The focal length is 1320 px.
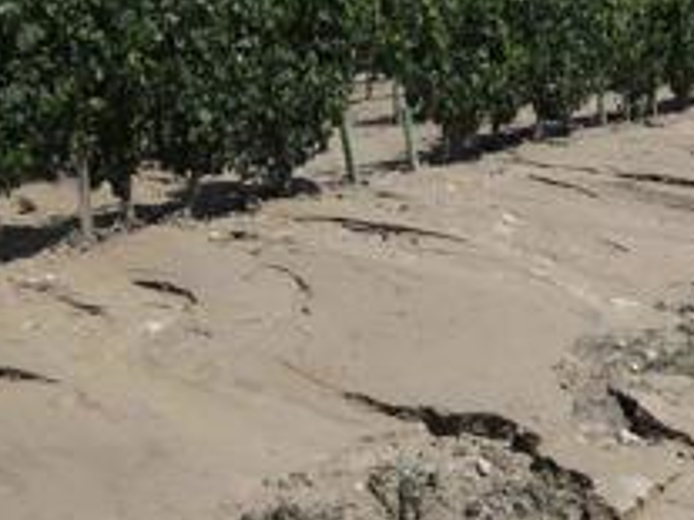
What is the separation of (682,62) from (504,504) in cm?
1786

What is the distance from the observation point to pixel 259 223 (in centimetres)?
1290

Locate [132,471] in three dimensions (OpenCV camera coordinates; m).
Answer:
(-1.09, 1.11, 7.21)

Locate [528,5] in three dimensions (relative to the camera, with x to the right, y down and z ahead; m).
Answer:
(2.64, -3.71, 19.01)

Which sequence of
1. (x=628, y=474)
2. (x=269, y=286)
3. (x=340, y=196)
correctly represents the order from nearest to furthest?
1. (x=628, y=474)
2. (x=269, y=286)
3. (x=340, y=196)

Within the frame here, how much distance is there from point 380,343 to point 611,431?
184 cm

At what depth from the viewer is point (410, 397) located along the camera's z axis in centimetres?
836

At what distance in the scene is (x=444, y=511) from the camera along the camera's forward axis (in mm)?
7078

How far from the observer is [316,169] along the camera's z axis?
17.8m

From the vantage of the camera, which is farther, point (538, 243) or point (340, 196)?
point (340, 196)

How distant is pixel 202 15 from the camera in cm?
1357

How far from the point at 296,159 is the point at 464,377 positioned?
6648 mm

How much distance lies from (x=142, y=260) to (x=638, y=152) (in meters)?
9.13

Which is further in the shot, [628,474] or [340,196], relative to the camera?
[340,196]

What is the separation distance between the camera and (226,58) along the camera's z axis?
13897mm

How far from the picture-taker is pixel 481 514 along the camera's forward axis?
278 inches

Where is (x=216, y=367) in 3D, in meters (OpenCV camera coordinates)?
(-0.83, 0.71, 8.96)

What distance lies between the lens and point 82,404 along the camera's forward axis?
7976 millimetres

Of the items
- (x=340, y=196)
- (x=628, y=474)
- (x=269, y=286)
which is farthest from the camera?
(x=340, y=196)

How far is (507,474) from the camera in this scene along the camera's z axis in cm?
746

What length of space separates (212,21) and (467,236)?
3615 mm

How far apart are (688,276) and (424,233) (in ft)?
8.14
